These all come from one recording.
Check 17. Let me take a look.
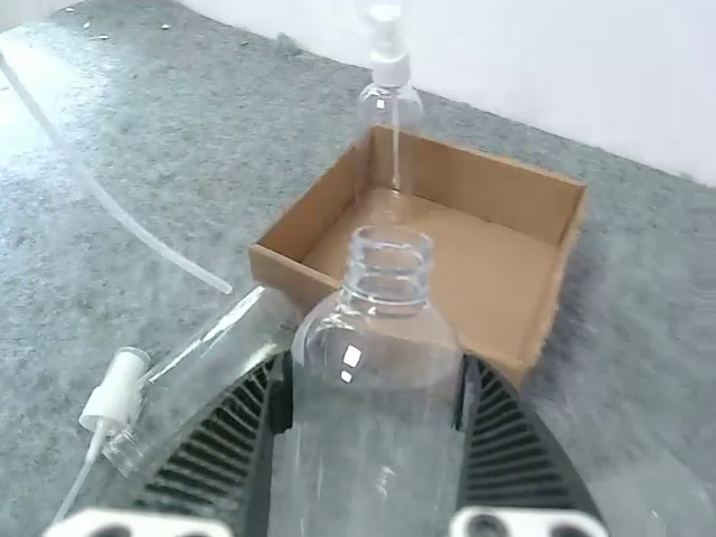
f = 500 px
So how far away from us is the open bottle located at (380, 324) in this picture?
12 cm

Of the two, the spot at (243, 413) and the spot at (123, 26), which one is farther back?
the spot at (123, 26)

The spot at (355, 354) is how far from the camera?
12 cm

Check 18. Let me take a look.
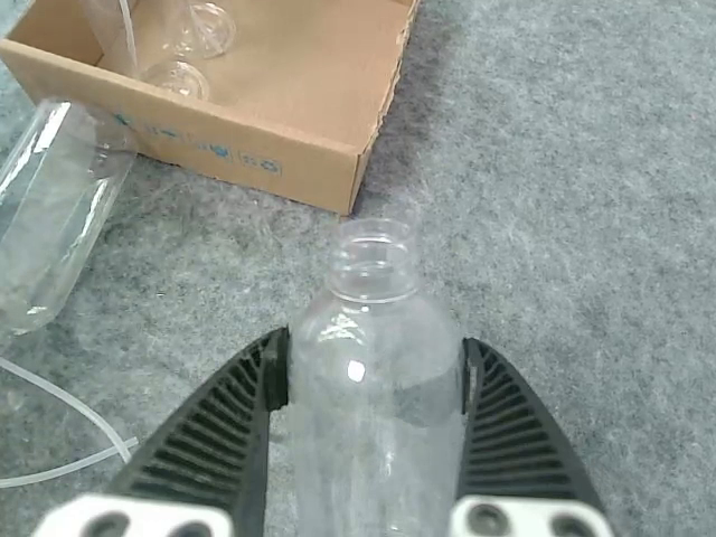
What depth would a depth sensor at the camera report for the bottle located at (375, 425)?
13 cm

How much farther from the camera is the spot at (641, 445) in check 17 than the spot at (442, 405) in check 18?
12 cm

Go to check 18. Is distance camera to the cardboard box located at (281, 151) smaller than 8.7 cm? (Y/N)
N

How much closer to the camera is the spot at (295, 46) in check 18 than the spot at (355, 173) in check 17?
11 cm

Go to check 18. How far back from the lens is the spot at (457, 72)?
29 cm

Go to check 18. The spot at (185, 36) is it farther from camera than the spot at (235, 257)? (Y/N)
Y

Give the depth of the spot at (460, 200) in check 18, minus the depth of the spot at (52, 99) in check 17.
-26 cm

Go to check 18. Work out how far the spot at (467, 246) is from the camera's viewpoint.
25 cm

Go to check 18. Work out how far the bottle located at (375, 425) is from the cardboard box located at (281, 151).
13 cm

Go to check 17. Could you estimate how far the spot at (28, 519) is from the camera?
24 cm

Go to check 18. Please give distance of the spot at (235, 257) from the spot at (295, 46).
14 cm

